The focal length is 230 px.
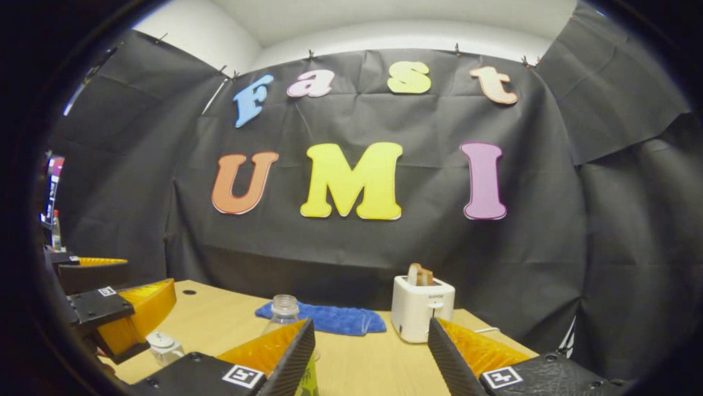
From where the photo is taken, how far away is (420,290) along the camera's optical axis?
0.45 meters

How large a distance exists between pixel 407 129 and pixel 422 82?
322 mm

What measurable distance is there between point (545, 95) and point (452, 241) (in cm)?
90.3

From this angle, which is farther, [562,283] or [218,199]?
[218,199]

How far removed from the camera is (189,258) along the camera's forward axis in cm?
87.4

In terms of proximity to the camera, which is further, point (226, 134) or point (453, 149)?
point (226, 134)

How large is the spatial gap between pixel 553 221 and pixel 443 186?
1.390ft

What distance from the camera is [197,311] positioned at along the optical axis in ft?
1.58

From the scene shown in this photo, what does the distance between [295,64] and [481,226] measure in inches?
54.49

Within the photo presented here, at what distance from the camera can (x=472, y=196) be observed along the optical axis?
646 millimetres

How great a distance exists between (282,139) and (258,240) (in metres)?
0.49

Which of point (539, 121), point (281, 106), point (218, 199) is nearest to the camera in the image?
point (539, 121)

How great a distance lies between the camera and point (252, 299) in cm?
70.3

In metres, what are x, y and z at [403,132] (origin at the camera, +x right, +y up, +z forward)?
(0.190, 0.284, 0.821)

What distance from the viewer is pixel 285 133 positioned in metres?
0.95

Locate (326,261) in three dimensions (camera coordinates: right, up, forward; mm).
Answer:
(-85, -234, 726)

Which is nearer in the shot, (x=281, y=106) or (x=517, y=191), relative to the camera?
(x=517, y=191)

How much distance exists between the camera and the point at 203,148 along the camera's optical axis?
3.493ft

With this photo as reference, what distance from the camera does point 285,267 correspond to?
748 millimetres

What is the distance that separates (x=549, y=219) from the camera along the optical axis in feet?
1.81

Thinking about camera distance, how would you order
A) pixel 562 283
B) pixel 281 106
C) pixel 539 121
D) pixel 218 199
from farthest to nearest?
pixel 281 106
pixel 218 199
pixel 539 121
pixel 562 283

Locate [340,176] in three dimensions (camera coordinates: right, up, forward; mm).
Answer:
(-39, 86, 820)

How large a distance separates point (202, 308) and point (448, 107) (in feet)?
3.91
